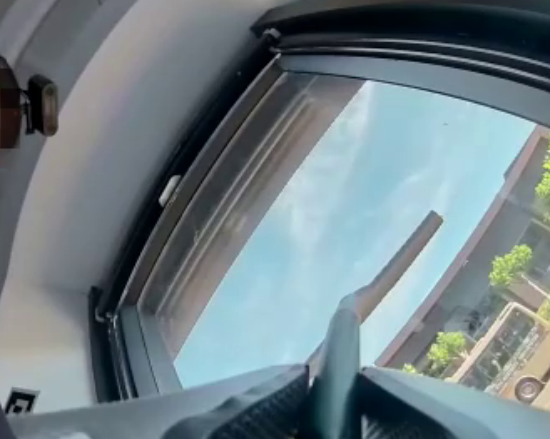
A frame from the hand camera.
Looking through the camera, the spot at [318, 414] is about eighty-five millimetres away.
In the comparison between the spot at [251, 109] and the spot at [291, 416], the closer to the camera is the spot at [291, 416].
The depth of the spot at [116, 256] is six hundred eighty-six millimetres.
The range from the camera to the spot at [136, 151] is six hundred one millimetres.
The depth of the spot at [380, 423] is seventy-four millimetres.
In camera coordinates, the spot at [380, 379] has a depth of eighty-two millimetres.
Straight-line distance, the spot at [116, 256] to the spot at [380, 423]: seven hundred eighty millimetres.
